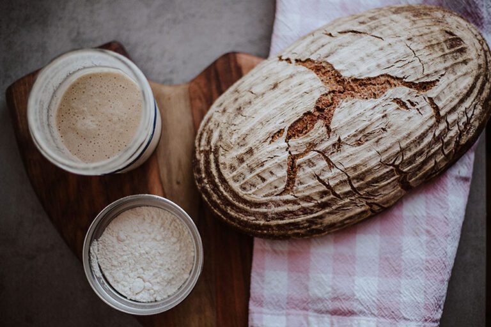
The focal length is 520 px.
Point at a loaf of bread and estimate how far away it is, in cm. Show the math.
Location: (345, 121)
Endpoints: (204, 197), (486, 46)
Apparent size = sqrt((486 - 204)^2 + (197 - 46)^2) = 320 px
Real size: about 25.8 cm
Distance = focal length * real size / apparent size = 520 * 25.8 / 320 = 41.9 cm
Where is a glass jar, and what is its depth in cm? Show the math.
Location: (53, 95)
Endpoints: (36, 80), (153, 150)
Apparent size = sqrt((153 - 36)^2 + (150 - 80)^2) = 136 px
Real size: about 11.0 cm
Distance = focal length * real size / apparent size = 520 * 11.0 / 136 = 42.1 cm
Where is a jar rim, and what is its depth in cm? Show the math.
Location: (122, 154)
Endpoints: (29, 98), (151, 135)
Apparent size = sqrt((151 - 29)^2 + (135 - 98)^2) = 127 px
Real size: about 10.0 cm
Distance = focal length * real size / apparent size = 520 * 10.0 / 127 = 40.9 cm
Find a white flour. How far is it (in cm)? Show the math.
Location: (144, 253)
Endpoints: (91, 253), (194, 253)
Apparent size = 194 - 91 = 103 px
Real size: about 8.7 cm
Distance = focal length * real size / apparent size = 520 * 8.7 / 103 = 43.9 cm
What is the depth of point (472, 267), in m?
0.49
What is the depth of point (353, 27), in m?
0.43
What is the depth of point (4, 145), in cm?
50.4
